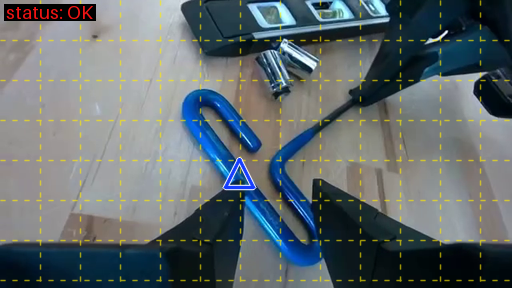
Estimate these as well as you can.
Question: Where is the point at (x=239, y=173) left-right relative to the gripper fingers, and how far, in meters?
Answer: For the fingers to line up with the point at (x=239, y=173), the hand should shift 0.019 meters left.

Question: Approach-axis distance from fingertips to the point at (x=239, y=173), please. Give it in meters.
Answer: Only counting the approach direction, the point at (x=239, y=173) is forward of the fingertip plane by 0.017 meters.

